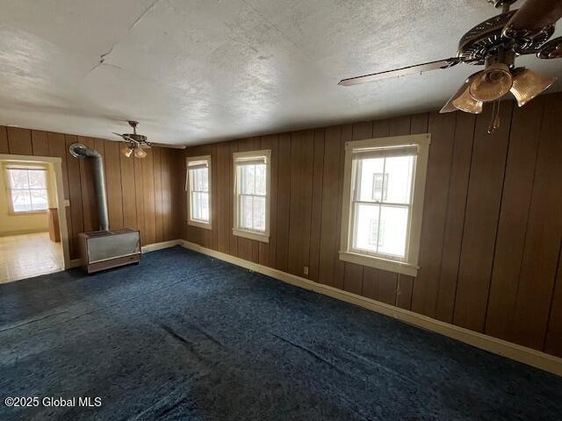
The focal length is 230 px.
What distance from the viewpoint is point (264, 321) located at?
107 inches

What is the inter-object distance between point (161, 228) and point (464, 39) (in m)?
5.97

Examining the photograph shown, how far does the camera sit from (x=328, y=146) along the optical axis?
325 cm

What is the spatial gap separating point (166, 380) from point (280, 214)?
257 cm

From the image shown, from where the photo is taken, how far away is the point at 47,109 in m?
2.59

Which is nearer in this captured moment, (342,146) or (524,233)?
(524,233)

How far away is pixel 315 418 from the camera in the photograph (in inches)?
62.1

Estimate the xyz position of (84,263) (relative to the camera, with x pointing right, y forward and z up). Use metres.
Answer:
(-3.43, 4.00, -0.93)

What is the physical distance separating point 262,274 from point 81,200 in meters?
3.67

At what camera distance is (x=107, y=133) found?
13.1 ft

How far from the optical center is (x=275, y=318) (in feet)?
9.10

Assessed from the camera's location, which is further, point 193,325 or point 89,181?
point 89,181

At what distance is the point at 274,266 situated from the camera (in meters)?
4.02

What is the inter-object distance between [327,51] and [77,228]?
5.18 metres

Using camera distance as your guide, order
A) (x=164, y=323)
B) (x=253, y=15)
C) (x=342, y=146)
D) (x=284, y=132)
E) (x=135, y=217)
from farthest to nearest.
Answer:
1. (x=135, y=217)
2. (x=284, y=132)
3. (x=342, y=146)
4. (x=164, y=323)
5. (x=253, y=15)

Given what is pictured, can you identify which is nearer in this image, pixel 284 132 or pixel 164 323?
pixel 164 323

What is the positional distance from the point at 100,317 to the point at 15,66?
2.55 metres

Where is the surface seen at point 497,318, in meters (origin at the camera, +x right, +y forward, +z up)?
(2.16, 2.28, -1.08)

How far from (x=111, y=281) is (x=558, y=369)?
551 cm

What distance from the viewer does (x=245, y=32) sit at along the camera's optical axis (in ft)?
4.09

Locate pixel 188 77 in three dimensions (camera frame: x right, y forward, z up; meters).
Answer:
(-0.73, 1.80, 1.05)

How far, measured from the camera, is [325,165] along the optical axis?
330cm

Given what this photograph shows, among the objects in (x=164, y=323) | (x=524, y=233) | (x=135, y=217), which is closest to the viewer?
(x=524, y=233)
